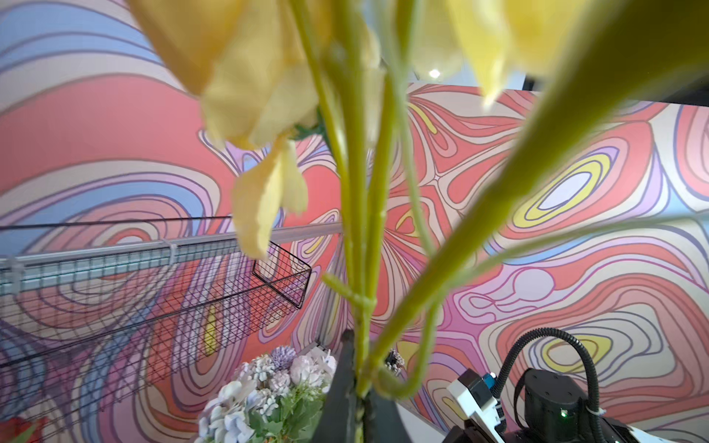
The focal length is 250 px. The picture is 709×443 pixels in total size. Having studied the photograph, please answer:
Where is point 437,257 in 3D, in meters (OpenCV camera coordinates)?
(0.023, 0.010, 0.069)

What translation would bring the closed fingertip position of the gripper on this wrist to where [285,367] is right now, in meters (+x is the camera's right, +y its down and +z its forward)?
(-0.119, 0.186, 0.321)

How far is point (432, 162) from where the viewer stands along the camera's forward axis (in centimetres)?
76.4

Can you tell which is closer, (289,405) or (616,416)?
(289,405)

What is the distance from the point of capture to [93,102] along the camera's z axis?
1.015 ft

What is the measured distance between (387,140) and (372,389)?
0.217 feet

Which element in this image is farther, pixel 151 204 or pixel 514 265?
pixel 514 265

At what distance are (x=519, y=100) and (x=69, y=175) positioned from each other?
889mm

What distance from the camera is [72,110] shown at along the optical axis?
0.296 m

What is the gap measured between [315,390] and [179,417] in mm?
378

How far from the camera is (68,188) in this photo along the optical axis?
311 mm

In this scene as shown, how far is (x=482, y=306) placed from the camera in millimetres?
719

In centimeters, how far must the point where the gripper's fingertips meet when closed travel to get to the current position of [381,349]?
1.8

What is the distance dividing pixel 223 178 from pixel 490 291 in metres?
0.731

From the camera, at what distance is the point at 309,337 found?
3.108 ft

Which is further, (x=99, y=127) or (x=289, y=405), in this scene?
(x=289, y=405)

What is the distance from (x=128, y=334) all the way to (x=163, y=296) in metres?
0.070

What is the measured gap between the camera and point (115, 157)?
34.1 centimetres

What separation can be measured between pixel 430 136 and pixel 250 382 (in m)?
0.721

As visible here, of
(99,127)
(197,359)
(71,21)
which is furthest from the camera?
(197,359)

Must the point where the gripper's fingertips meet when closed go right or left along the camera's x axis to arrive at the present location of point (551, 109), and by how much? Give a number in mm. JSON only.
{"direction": "right", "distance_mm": 41}

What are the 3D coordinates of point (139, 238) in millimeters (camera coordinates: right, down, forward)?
(-341, 31, 389)

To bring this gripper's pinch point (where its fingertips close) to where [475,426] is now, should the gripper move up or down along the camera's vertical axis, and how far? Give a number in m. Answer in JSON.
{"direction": "down", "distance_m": 0.231}

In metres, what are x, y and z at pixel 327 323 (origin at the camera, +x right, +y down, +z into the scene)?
(-0.113, 0.395, 0.988)

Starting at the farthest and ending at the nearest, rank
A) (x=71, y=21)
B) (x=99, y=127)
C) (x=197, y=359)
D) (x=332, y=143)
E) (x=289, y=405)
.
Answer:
1. (x=197, y=359)
2. (x=289, y=405)
3. (x=99, y=127)
4. (x=71, y=21)
5. (x=332, y=143)

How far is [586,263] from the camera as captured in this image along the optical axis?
605mm

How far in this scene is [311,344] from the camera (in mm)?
969
